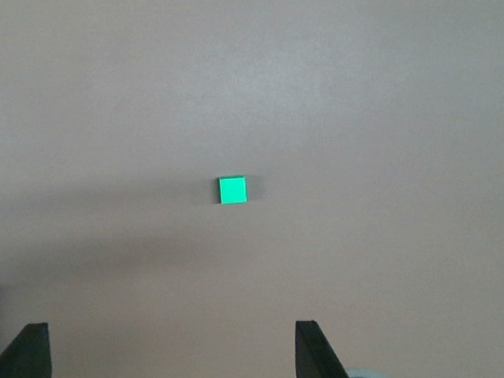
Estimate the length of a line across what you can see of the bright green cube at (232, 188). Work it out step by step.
Actual size ≈ 3.7 cm
Endpoints: (231, 176), (234, 202)
Size in pixels = √((234 − 231)² + (202 − 176)²) = 26 px
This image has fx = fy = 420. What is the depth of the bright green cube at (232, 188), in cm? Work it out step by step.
Distance = focal length × actual size ÷ size in pixels = 420 × 3.7 ÷ 26 = 59.8 cm
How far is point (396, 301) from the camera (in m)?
0.631
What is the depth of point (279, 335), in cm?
63.8
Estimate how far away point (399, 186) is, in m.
0.611
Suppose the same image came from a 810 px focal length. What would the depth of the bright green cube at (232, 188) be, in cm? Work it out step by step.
Distance = focal length × actual size ÷ size in pixels = 810 × 3.7 ÷ 26 = 115.3 cm
